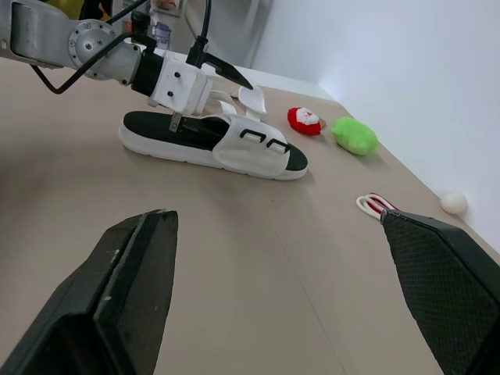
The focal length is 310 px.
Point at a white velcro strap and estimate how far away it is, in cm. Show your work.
Pixel: (245, 150)
Endpoints: (247, 172), (257, 121)
Apparent size = √((257 - 247)² + (172 - 121)²) = 52 px
Real size ≈ 6.9 cm
Distance from the camera = focal length × real size / apparent size = 310 × 6.9 / 52 = 41.1 cm
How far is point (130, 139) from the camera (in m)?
0.370
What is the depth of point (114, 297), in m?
0.058
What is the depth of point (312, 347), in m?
0.258
